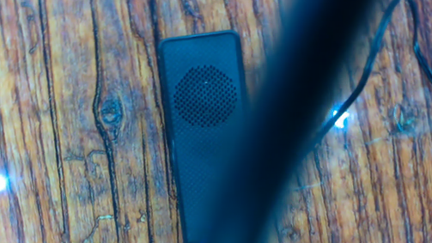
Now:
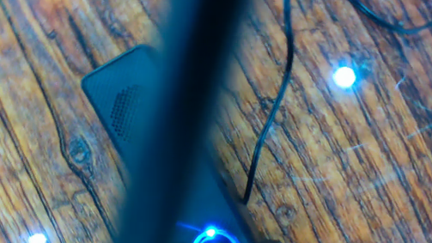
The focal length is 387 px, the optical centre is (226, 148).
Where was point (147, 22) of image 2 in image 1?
[221, 11]
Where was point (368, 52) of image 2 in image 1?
[418, 111]
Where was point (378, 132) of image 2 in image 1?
[401, 187]
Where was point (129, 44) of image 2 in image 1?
[196, 25]
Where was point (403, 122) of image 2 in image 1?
[427, 185]
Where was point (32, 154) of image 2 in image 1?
[62, 99]
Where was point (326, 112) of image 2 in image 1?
[361, 152]
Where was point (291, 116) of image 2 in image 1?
[326, 145]
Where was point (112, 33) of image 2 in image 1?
[185, 9]
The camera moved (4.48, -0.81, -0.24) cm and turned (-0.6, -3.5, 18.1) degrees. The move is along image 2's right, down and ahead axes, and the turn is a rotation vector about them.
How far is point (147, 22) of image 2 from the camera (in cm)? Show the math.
Match in image 1: (221, 11)
Lens distortion: small
Without the rotation = (221, 11) rotated by (0.6, 3.5, -18.1) degrees = (201, 11)
Disparity in x = 201 - 147 = 54 px
Pixels from centre = 201 - 226 = -25 px
Depth = (focal length × move right - pixels from centre × move ahead) / disparity = (387 × 4.48 - (-25) × (-0.24)) / 54 = (1733.76 - 6) / 54 = 1727.76 / 54 = 32.0 cm
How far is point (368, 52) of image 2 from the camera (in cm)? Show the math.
Match in image 1: (418, 111)
Lens distortion: small
Without the rotation = (418, 111) rotated by (0.6, 3.5, -18.1) degrees = (426, 42)
Disparity in x = 426 - 368 = 58 px
Pixels from centre = 426 - 226 = 200 px
Depth = (focal length × move right - pixels from centre × move ahead) / disparity = (387 × 4.48 - 200 × (-0.24)) / 58 = (1733.76 - (-48)) / 58 = 1781.76 / 58 = 30.7 cm
